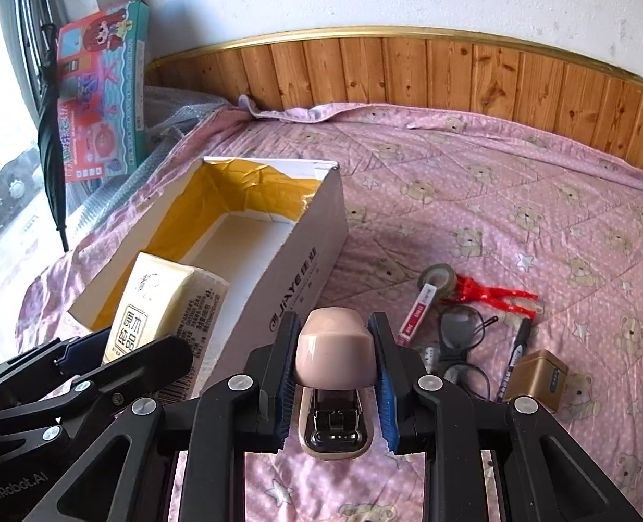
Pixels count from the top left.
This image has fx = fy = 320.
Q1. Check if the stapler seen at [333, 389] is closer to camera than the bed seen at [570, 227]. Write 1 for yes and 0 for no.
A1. 1

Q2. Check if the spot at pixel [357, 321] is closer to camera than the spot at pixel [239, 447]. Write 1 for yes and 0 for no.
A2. 0

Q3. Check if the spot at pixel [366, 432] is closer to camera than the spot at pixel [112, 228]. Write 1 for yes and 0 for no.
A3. 1

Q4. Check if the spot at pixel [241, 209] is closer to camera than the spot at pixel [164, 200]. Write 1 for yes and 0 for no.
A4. 0

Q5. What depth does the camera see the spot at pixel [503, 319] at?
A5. Roughly 0.33 m

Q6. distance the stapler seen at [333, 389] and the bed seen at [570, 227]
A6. Roughly 0.51 m

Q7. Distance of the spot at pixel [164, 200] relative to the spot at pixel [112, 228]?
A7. Roughly 0.28 m

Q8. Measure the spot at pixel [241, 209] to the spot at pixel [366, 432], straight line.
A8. Roughly 0.45 m

